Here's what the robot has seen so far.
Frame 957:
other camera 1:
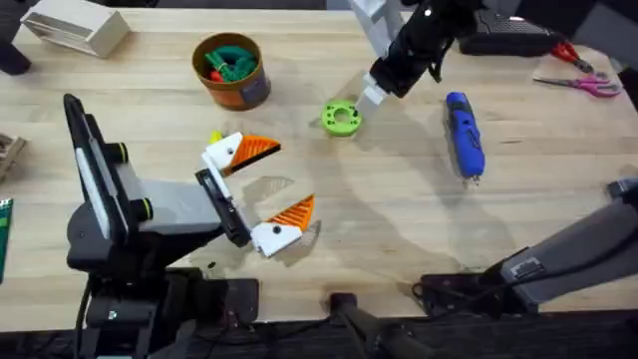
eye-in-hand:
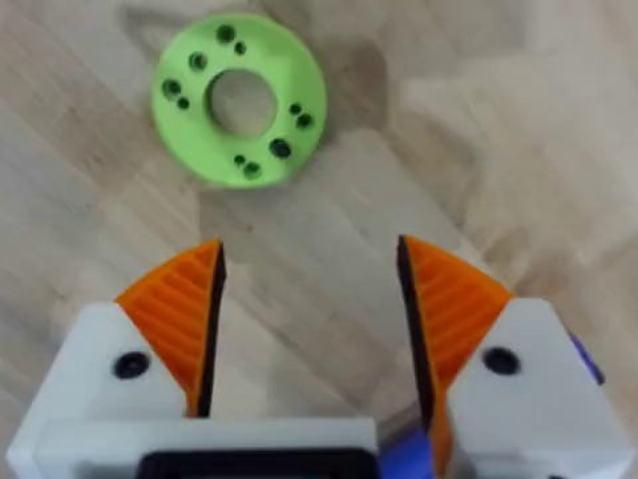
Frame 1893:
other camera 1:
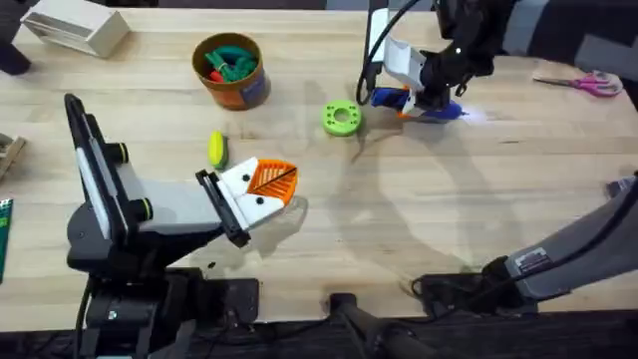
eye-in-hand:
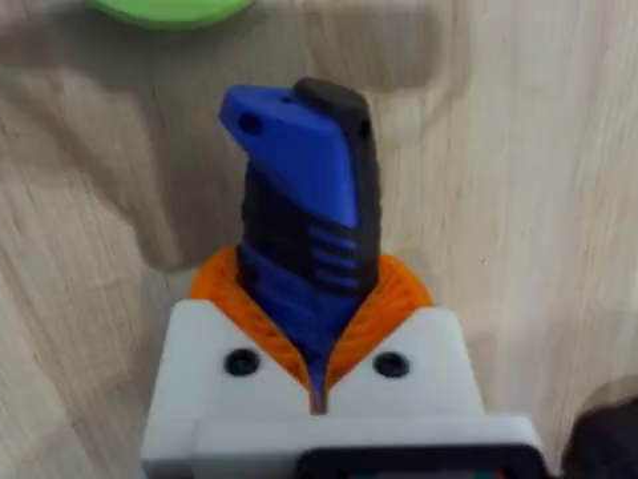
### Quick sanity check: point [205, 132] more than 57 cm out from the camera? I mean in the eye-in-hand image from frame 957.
No.

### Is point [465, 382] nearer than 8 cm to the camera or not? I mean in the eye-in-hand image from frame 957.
No.

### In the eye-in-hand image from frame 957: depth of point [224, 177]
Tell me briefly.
25.7 cm from the camera.

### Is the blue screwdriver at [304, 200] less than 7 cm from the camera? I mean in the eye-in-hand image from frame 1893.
No.

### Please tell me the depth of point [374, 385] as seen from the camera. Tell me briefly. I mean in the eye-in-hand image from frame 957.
That's 34.7 cm.

